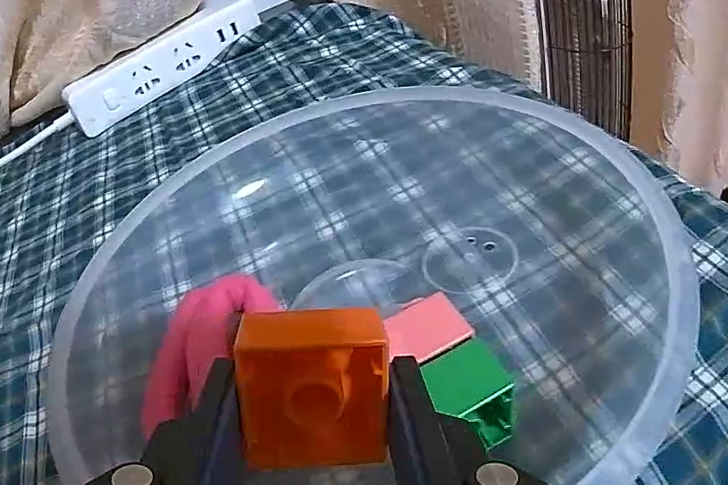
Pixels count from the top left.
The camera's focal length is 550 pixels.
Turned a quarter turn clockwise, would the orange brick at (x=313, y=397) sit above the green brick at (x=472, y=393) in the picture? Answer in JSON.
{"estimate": "yes"}

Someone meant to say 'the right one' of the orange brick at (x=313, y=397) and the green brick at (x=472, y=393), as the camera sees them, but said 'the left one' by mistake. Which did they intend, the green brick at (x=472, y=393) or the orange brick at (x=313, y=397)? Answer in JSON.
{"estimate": "the green brick"}

